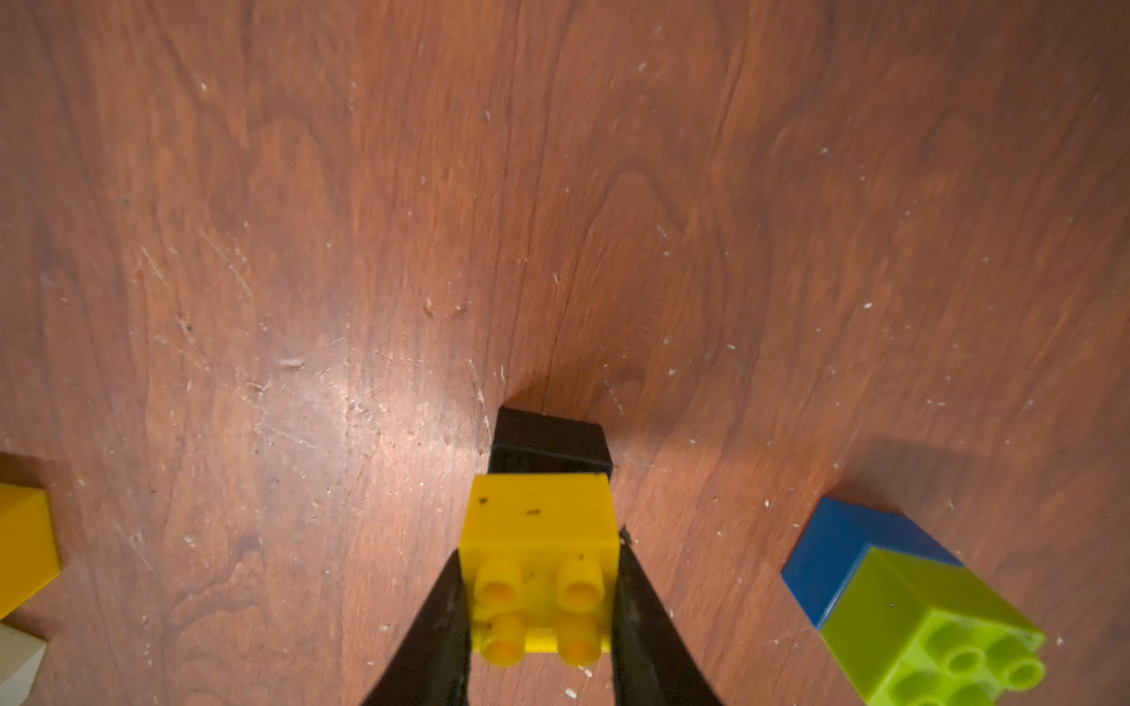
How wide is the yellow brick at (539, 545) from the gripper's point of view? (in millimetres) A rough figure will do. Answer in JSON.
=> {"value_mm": 32}
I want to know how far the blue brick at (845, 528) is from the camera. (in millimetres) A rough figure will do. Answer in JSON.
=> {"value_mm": 117}
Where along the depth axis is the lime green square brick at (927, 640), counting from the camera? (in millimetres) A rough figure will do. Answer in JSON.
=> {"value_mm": 94}
